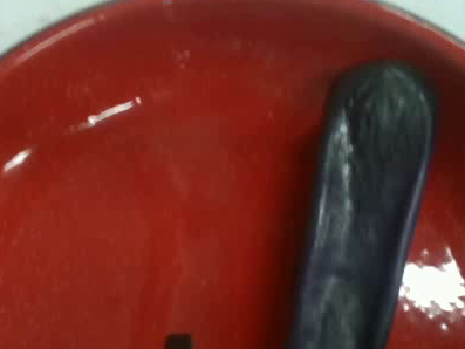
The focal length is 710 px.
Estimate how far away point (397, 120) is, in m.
0.226
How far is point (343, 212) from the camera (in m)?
0.219
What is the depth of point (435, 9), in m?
0.291
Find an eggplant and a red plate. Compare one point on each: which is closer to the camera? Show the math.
Eggplant: pixel (363, 240), depth ≈ 21.6 cm
Red plate: pixel (88, 275), depth ≈ 26.0 cm
Comparison: 21.6 < 26.0
Closer to the camera: eggplant
